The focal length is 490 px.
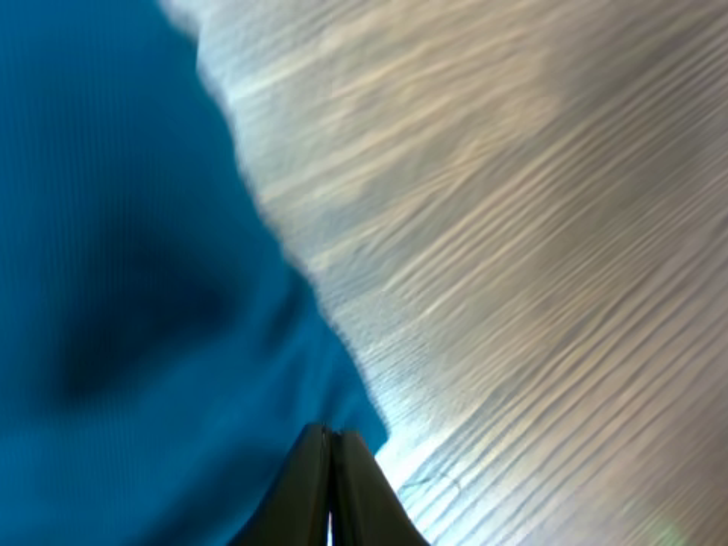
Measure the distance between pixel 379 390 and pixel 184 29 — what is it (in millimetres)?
155

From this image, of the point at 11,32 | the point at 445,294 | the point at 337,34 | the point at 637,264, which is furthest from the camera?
the point at 637,264

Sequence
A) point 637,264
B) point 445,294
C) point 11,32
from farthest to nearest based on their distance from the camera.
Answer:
point 637,264 > point 445,294 > point 11,32

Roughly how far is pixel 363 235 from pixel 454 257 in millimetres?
42

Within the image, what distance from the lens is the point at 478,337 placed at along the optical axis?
22.1 centimetres

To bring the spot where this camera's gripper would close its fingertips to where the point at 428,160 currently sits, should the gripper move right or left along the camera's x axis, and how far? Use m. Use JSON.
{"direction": "right", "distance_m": 0.033}

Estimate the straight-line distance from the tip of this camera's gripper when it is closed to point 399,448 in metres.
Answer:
0.128

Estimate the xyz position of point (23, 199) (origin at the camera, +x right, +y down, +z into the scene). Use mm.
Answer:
(-110, -24, 151)

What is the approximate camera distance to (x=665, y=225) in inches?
9.81

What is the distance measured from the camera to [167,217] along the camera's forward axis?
16.7 cm

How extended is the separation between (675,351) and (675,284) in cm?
3.5

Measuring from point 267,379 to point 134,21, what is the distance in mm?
133

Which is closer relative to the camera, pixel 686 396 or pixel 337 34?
pixel 337 34

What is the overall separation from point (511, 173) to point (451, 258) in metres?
0.046

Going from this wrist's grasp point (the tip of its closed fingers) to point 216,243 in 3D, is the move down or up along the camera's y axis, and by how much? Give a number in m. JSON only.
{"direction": "up", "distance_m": 0.044}

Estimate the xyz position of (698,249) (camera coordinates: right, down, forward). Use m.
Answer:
(0.169, -0.012, 0.259)

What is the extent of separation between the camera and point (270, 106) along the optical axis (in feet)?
0.585

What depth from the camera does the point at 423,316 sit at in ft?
0.689

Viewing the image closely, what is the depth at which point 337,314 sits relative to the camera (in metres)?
0.197

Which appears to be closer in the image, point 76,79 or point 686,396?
point 76,79

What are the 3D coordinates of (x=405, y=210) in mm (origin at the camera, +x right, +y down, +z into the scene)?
(17, -25, 201)

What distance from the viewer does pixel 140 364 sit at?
16.9 centimetres

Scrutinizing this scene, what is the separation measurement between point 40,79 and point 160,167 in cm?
4.4

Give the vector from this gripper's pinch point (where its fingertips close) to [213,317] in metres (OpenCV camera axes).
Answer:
(-0.048, -0.018, 0.081)

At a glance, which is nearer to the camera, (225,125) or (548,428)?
(225,125)

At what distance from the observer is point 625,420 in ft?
0.842

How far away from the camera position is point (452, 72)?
0.660 ft
